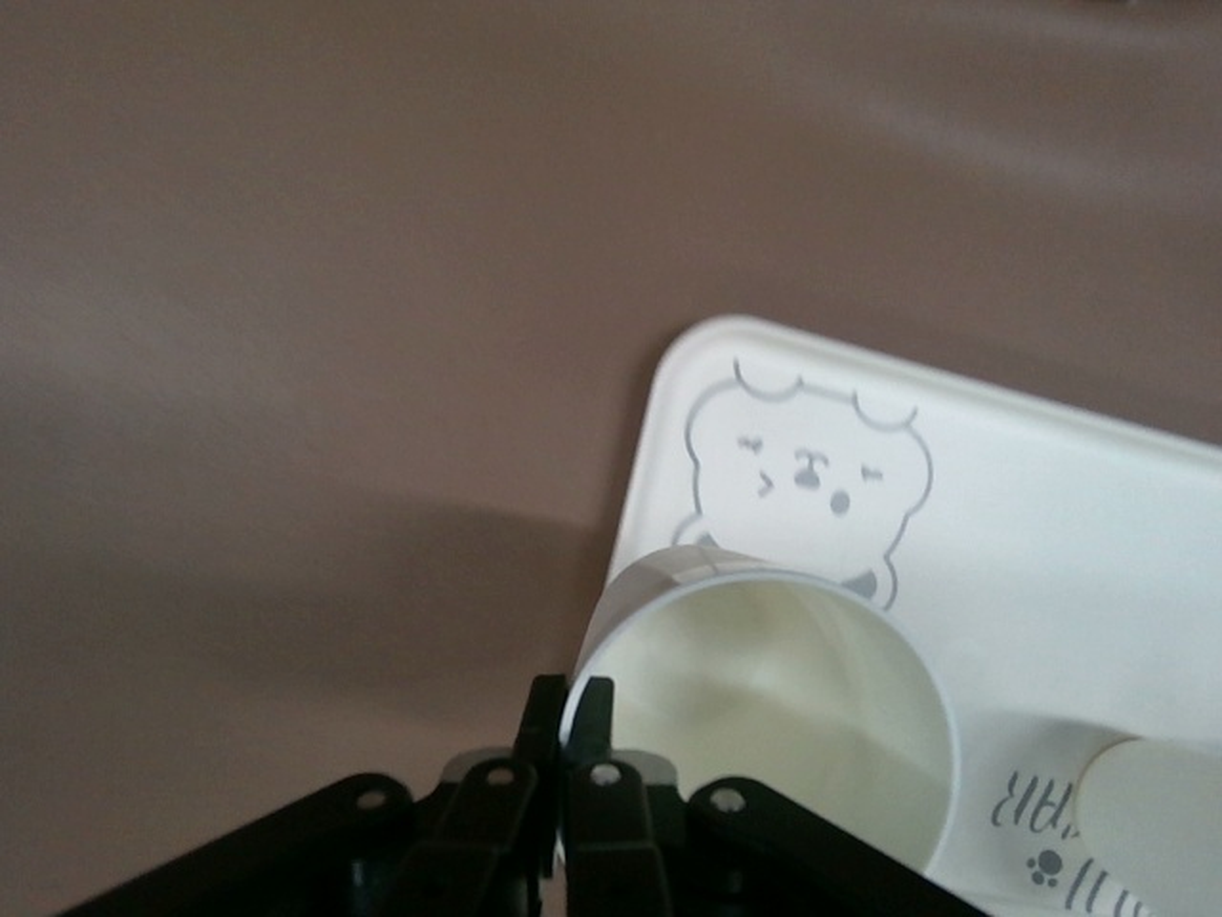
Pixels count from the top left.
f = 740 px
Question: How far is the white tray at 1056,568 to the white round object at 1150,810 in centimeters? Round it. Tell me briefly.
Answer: Just about 9 cm.

